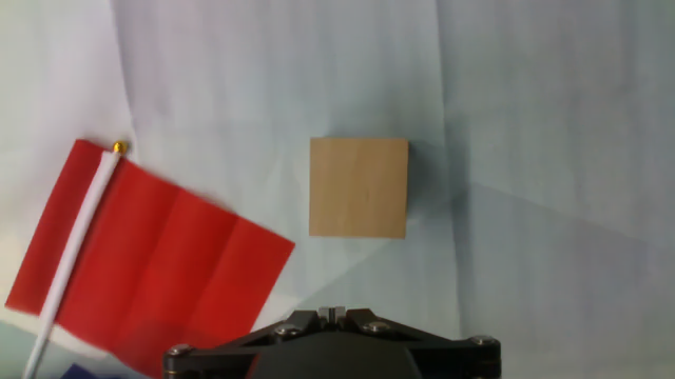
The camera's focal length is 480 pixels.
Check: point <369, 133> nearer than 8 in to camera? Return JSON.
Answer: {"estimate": false}
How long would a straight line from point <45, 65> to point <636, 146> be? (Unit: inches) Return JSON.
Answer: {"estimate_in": 16.0}
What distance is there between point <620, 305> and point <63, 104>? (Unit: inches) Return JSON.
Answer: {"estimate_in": 16.2}
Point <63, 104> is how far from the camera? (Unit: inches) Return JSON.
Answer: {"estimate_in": 13.1}
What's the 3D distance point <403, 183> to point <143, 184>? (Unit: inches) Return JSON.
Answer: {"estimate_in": 7.3}
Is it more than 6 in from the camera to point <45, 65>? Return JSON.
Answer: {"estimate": true}
